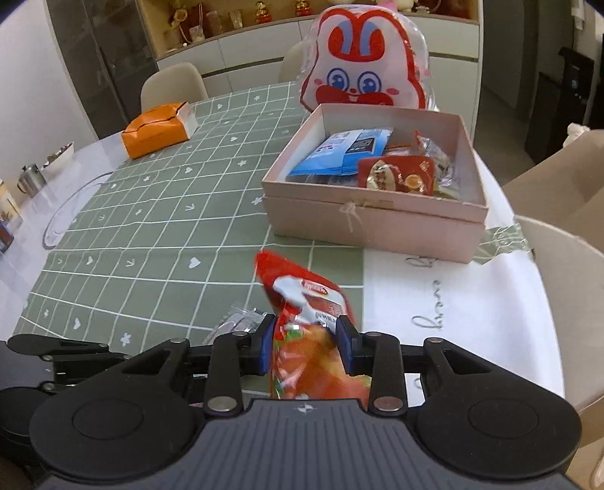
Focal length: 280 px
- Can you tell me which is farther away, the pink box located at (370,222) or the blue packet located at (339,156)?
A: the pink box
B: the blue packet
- B
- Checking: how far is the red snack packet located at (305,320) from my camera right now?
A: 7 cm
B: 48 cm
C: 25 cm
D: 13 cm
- D
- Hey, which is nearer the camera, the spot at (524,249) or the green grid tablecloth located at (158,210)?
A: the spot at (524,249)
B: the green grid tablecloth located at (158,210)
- A
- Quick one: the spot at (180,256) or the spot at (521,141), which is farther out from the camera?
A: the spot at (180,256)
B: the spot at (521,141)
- B
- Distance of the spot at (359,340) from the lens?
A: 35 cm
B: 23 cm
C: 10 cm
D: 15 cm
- C
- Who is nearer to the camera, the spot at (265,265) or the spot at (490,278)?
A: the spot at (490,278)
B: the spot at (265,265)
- B
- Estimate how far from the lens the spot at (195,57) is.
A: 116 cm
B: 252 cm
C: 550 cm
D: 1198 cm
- A
